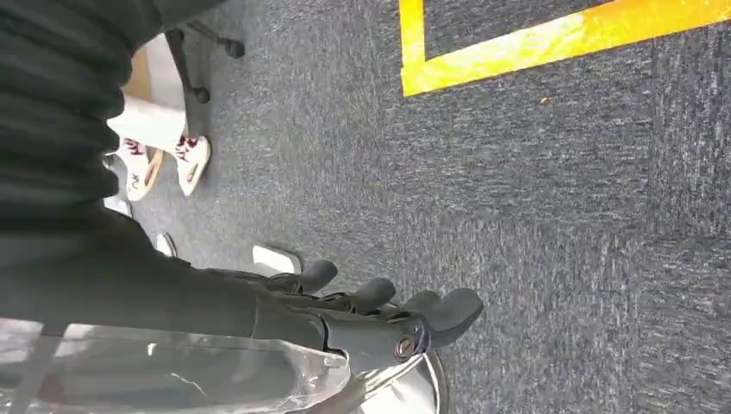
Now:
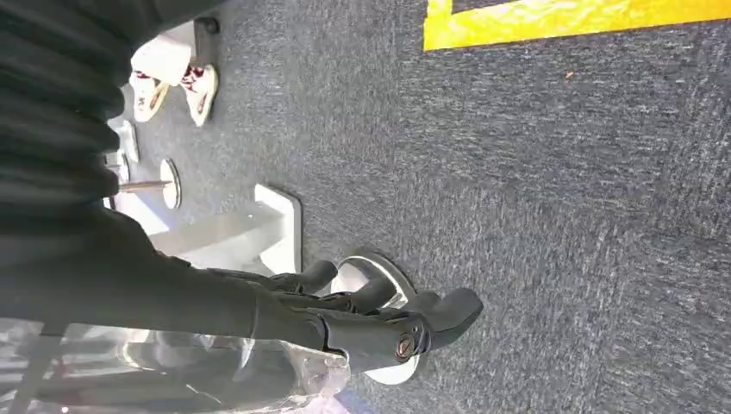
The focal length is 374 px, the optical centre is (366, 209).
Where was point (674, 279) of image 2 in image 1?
[686, 283]
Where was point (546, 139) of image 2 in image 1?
[533, 162]
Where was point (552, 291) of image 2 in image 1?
[565, 313]
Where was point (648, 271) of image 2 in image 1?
[658, 278]
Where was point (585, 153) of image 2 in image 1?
[572, 170]
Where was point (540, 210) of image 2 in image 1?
[538, 233]
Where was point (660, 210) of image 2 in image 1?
[656, 216]
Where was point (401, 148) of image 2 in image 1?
[394, 191]
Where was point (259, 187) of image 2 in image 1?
[257, 249]
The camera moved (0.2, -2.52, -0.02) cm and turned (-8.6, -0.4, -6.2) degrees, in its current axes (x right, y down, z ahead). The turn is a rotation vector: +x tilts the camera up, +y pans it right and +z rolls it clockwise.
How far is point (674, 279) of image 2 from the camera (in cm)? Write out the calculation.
Match in image 1: (686, 283)
Lens distortion: small
Corrected for the turn = (686, 283) rotated by (8.6, 0.4, 6.2) degrees = (676, 260)
Parallax in y = 260 − 279 = -19 px
Pixels from centre = 260 − 209 = 51 px
Depth = (focal length × move down − pixels from centre × move ahead) / parallax = (374 × (-2.52) − 51 × (-0.02)) / (-19) = (-942.48 − (-1.02)) / (-19) = -941.46 / (-19) = 49.6 cm
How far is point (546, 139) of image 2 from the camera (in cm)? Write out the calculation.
Match in image 1: (533, 162)
Lens distortion: small
Corrected for the turn = (533, 162) rotated by (8.6, 0.4, 6.2) degrees = (548, 123)
Parallax in y = 123 − 139 = -16 px
Pixels from centre = 123 − 209 = -86 px
Depth = (focal length × move down − pixels from centre × move ahead) / parallax = (374 × (-2.52) − (-86) × (-0.02)) / (-16) = (-942.48 − 1.72) / (-16) = -944.2 / (-16) = 59.0 cm
